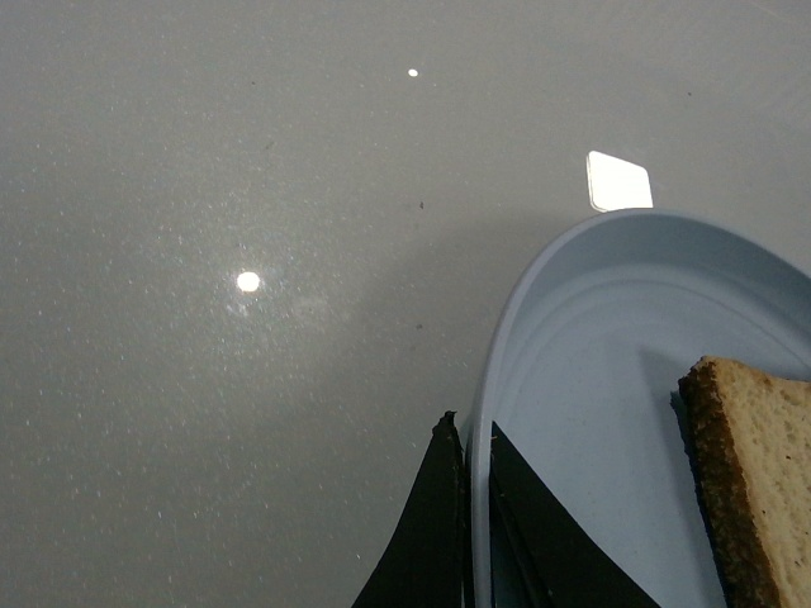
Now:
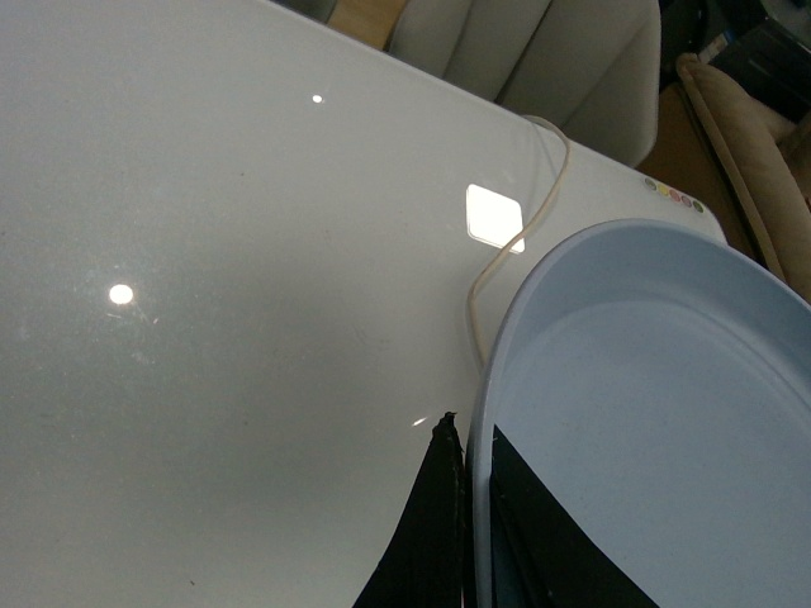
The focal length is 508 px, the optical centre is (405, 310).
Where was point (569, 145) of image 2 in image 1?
out of view
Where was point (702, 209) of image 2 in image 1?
out of view
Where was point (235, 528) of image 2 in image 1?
out of view
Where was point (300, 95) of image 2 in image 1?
out of view
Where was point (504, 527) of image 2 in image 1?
on the gripper
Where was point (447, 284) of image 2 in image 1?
out of view
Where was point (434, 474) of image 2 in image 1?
on the gripper
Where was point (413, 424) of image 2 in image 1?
out of view
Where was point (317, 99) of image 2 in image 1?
out of view
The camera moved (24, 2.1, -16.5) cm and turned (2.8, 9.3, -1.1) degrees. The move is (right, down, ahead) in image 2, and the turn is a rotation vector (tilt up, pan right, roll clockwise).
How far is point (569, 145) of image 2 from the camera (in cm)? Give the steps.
In image 1: out of view, so can't triangulate
Depth ≈ 70.5 cm
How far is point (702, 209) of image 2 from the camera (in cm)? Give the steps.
In image 1: out of view, so can't triangulate
Depth ≈ 82.5 cm
